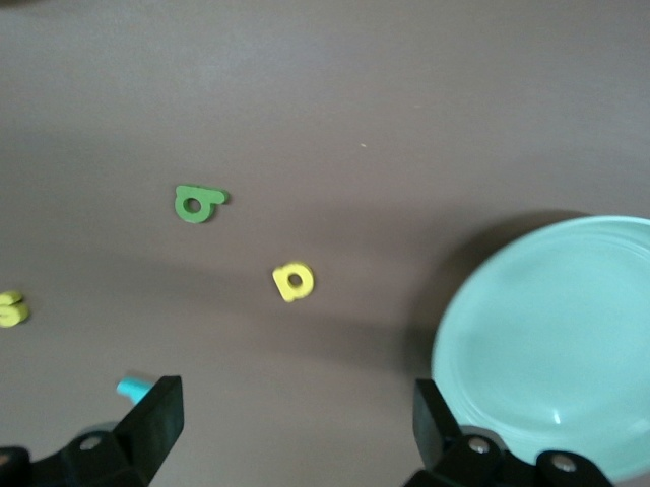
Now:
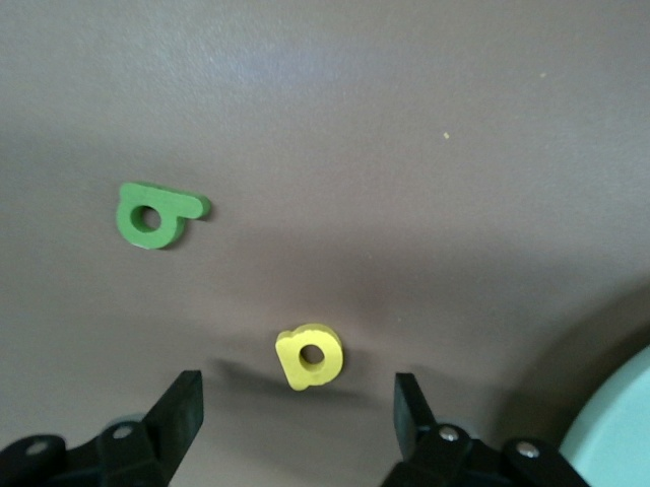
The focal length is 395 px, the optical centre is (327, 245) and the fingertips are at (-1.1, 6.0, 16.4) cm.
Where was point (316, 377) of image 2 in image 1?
[299, 293]
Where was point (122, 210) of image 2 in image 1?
[178, 201]
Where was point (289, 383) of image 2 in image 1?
[283, 297]
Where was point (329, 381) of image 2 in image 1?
[306, 296]
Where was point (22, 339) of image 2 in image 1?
[121, 281]
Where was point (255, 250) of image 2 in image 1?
[257, 219]
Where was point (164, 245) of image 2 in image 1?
[203, 220]
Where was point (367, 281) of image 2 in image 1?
[328, 233]
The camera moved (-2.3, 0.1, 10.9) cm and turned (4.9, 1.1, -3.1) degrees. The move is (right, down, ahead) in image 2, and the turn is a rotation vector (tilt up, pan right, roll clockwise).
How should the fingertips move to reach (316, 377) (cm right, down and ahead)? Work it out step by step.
In image 1: (299, 293)
Lens distortion: small
Without the rotation = (299, 293) rotated by (-4.9, -1.1, 3.1) degrees = (287, 326)
Shift in y = 326 - 377 = -51 px
Pixels from centre = 326 - 245 = 81 px
Depth = (focal length × move down - pixels from centre × move ahead) / shift = (395 × 0.1 - 81 × 10.9) / (-51) = (39.5 - 882.9) / (-51) = -843.4 / (-51) = 16.5 cm
Right of the camera = (x - centre x) × depth / focal length = (316 - 327) × 16.5 / 395 = -0.5 cm
Down from the camera = (y - centre y) × depth / focal length = (377 - 245) × 16.5 / 395 = 5.5 cm
Offset = (right, down, depth) - fingertips = (-0.5, 5.5, 16.5) - (-1.1, 6.0, 16.4) = (0.6, -0.5, 0.1) cm
Would closing now pinch that exact spot? yes
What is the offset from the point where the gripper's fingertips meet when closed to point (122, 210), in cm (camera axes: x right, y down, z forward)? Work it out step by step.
In image 1: (178, 201)
Lens distortion: small
Without the rotation = (178, 201) rotated by (-4.9, -1.1, 3.1) degrees = (172, 227)
Shift in x = 172 - 122 = 50 px
Pixels from centre = 172 - 327 = -155 px
Depth = (focal length × move right - pixels from centre × move ahead) / shift = (395 × (-2.3) - (-155) × 10.9) / 50 = (-908.5 - (-1689.5)) / 50 = 781 / 50 = 15.6 cm
Right of the camera = (x - centre x) × depth / focal length = (122 - 327) × 15.6 / 395 = -8.1 cm
Down from the camera = (y - centre y) × depth / focal length = (210 - 245) × 15.6 / 395 = -1.4 cm
Offset = (right, down, depth) - fingertips = (-8.1, -1.4, 15.6) - (-1.1, 6.0, 16.4) = (-7.0, -7.4, -0.8) cm
Would closing now pinch that exact spot? no
